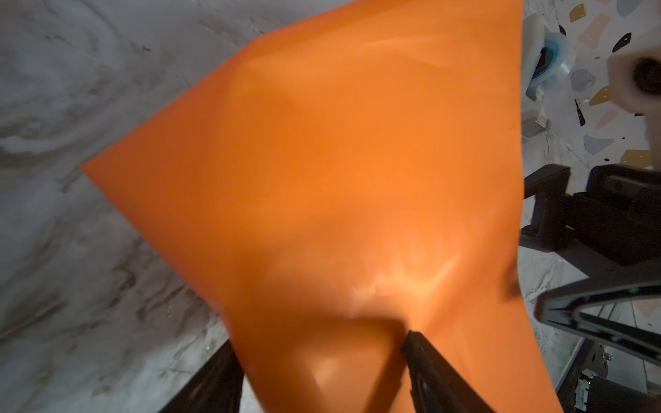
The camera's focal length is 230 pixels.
How far does the camera sit from pixel 83,208?
10.6 cm
how far away is pixel 70,287 from pixel 117,358
3.7 cm
From where the camera sits, does pixel 117,358 lie nearer than pixel 324,77? Return a boolean.
false
Find the distance between pixel 103,93 and the camera.
11.2 cm
Which sits further from the lens, pixel 70,287 or pixel 264,97?
pixel 70,287
If you measured straight from pixel 103,93 to pixel 324,77 with a ruler, what would you get?
11.6 cm
